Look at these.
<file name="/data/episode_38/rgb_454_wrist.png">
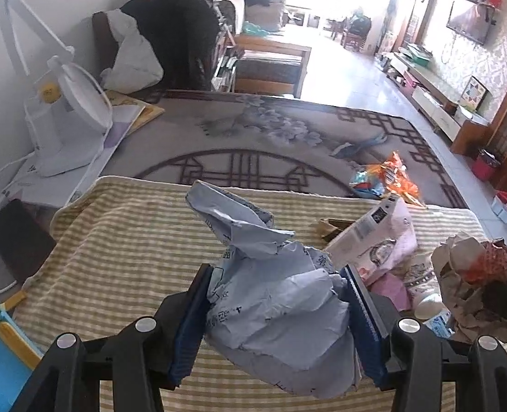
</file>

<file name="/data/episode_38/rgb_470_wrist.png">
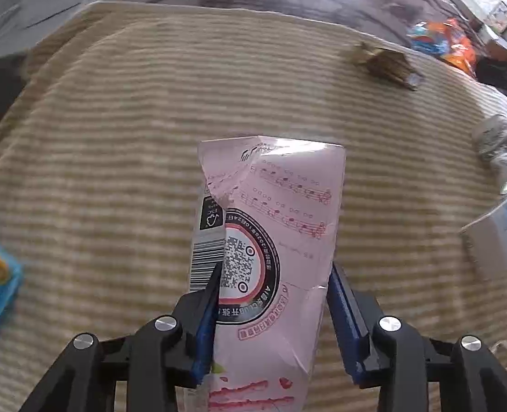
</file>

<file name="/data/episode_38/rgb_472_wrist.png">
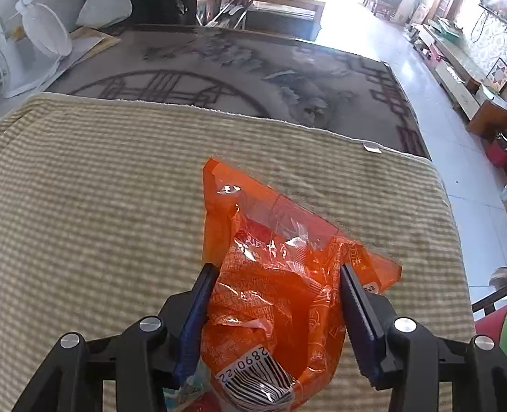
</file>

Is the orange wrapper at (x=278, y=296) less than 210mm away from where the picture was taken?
yes
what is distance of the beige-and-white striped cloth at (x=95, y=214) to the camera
around 273mm
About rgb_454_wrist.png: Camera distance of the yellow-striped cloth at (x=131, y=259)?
around 320mm
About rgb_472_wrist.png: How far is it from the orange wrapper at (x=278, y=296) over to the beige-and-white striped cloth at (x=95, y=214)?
around 252mm
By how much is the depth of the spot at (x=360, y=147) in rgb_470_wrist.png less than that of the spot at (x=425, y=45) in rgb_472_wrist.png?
2383mm
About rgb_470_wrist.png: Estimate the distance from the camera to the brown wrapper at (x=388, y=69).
around 231mm
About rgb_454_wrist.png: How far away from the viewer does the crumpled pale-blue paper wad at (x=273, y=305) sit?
around 86mm
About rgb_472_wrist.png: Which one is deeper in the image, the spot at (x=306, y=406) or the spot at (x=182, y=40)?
the spot at (x=182, y=40)
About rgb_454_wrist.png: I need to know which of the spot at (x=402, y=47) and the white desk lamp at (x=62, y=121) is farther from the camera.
the spot at (x=402, y=47)
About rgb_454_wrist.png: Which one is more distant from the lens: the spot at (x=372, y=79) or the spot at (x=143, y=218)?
the spot at (x=372, y=79)
